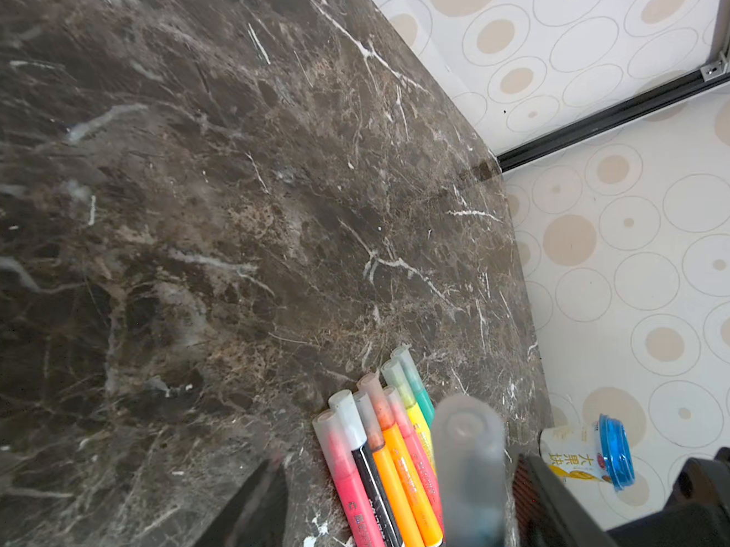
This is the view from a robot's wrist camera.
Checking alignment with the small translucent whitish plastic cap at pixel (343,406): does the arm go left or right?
left
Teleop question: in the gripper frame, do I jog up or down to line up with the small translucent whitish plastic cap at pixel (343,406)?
down
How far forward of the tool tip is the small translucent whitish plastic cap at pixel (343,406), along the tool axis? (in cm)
10.5
